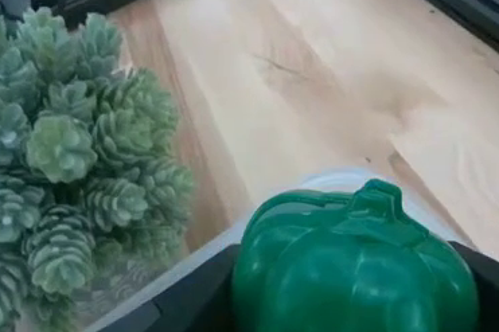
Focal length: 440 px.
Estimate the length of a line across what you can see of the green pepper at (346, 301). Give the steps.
True span ≈ 4.5 cm
Edge pixels: (233, 301), (478, 301)
Apparent span = 478 - 233 = 245 px
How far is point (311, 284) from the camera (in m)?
0.071
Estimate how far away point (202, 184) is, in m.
0.273
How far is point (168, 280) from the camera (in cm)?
15.6
